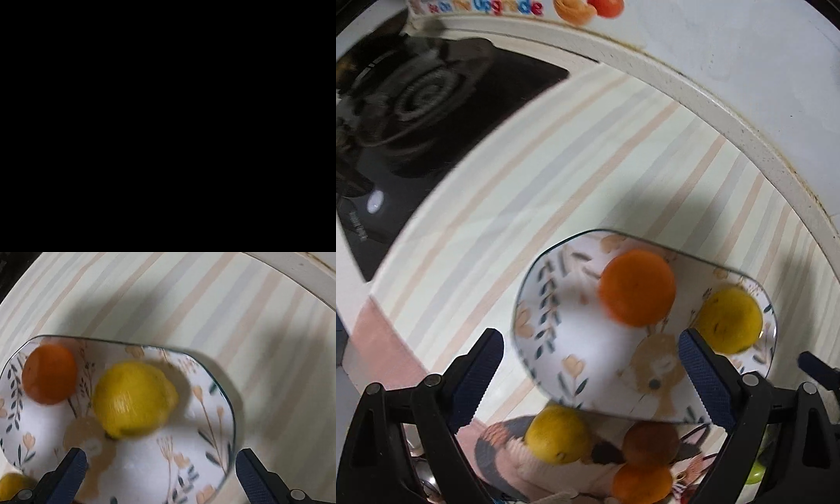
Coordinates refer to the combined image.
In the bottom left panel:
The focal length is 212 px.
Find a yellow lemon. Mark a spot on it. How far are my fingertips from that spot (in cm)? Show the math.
Where the fingertips would meet: at (161, 451), depth ~ 12.9 cm
Yellow lemon: at (132, 399), depth ~ 14.2 cm
Forward = object depth - fingertip depth = 14.2 - 12.9 = 1.3 cm
Right of the fingertips ~ -1.9 cm
Down from the fingertips ~ -3.3 cm
Straight-line distance = sqrt(forward**2 + right**2 + down**2) = sqrt(1.3**2 + (-1.9)**2 + (-3.3)**2) = 4.0 cm
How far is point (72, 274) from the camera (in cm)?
25.4
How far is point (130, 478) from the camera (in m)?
0.19
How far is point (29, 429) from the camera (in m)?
0.22
